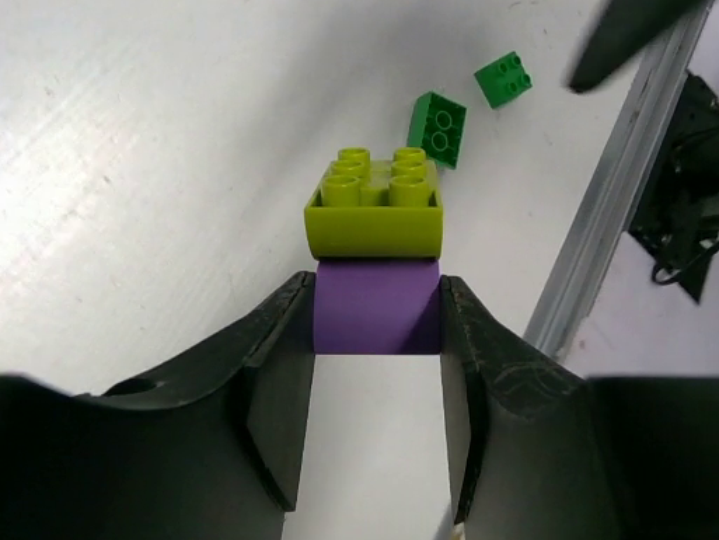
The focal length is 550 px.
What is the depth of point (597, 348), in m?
0.452
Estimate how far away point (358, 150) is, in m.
0.165
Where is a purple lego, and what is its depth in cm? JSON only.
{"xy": [376, 307], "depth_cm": 13.5}
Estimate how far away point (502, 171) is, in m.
0.430
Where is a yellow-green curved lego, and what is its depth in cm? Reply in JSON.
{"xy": [370, 209], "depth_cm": 12.7}
